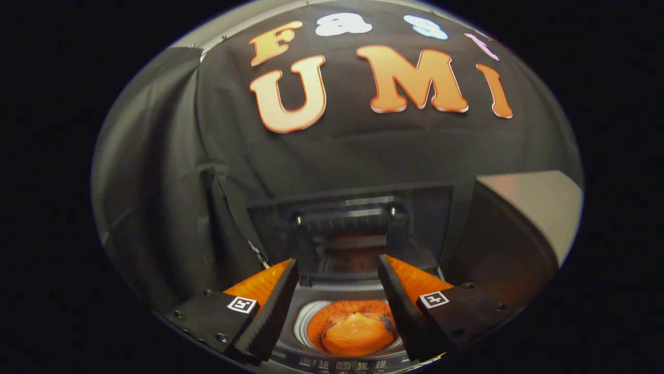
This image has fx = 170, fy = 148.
(1) depth from camera for point [224, 198]
(in centimeters)
Solution: Roughly 61.1 cm.
(2) depth from camera for point [288, 115]
(in centimeters)
Solution: Roughly 49.9 cm.
(3) depth from camera for point [466, 173]
(in centimeters)
Solution: Roughly 47.4 cm.
(4) depth from camera for point [280, 87]
(in centimeters)
Solution: Roughly 45.4 cm.
(5) depth from camera for point [230, 231]
(in centimeters)
Solution: Roughly 62.7 cm.
(6) depth from camera for point [320, 87]
(in centimeters)
Solution: Roughly 43.7 cm.
(7) Tell me if point [227, 189] is beyond 30 cm from the camera. Return a boolean.
Solution: True
